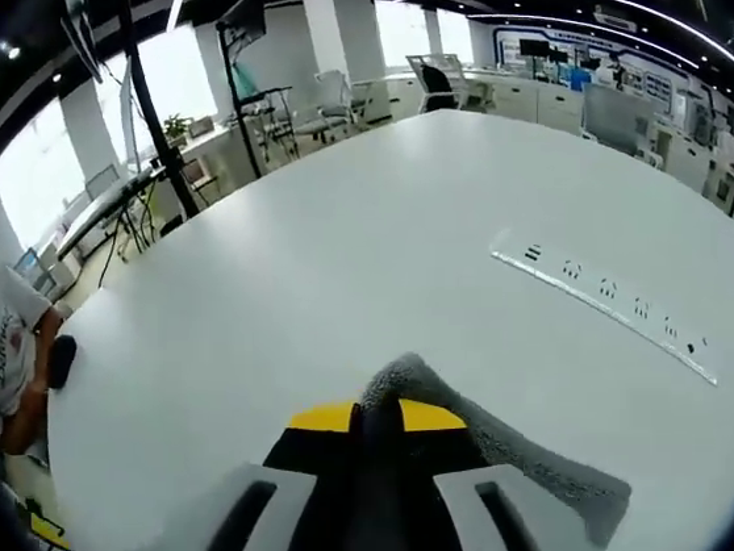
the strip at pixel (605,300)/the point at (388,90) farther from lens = The point at (388,90).
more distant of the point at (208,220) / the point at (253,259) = The point at (208,220).
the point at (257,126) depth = 68 inches.
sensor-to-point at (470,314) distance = 8 inches.
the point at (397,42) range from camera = 144 inches.
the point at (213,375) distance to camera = 7 inches.
